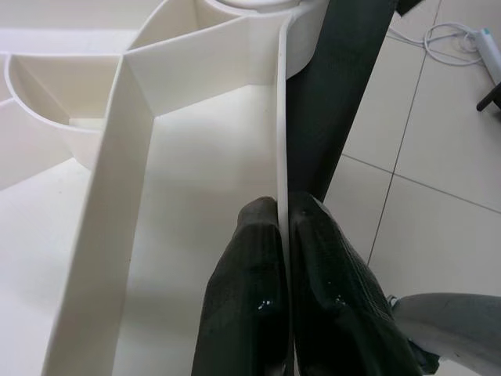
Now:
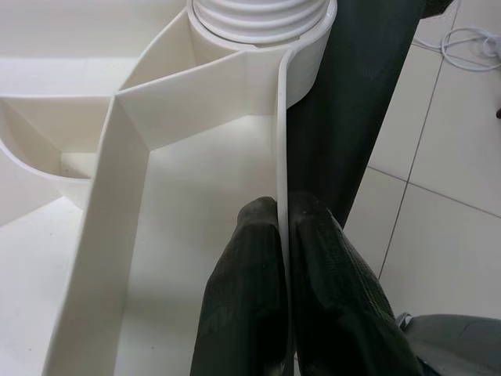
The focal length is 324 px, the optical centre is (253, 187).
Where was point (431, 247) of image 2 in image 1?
[416, 236]
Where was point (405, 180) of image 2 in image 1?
[390, 172]
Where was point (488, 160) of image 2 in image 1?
[469, 151]
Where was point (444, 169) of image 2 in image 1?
[428, 161]
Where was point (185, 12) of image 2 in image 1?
out of view
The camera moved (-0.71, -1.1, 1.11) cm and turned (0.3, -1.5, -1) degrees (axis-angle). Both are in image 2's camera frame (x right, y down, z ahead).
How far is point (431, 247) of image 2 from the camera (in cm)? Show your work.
Match in image 1: (416, 236)
Lens distortion: small
Without the rotation = (416, 236) rotated by (-0.3, 1.5, 1) degrees = (426, 241)
Shift in y = 241 − 247 = -6 px, too small to triangulate
Depth by eye ≈ 82.8 cm
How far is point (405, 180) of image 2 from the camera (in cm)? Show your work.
Match in image 1: (390, 172)
Lens distortion: small
Without the rotation = (390, 172) rotated by (-0.3, 1.5, 1) degrees = (400, 176)
Shift in x = 400 − 405 = -5 px, too small to triangulate
Depth by eye ≈ 89.2 cm
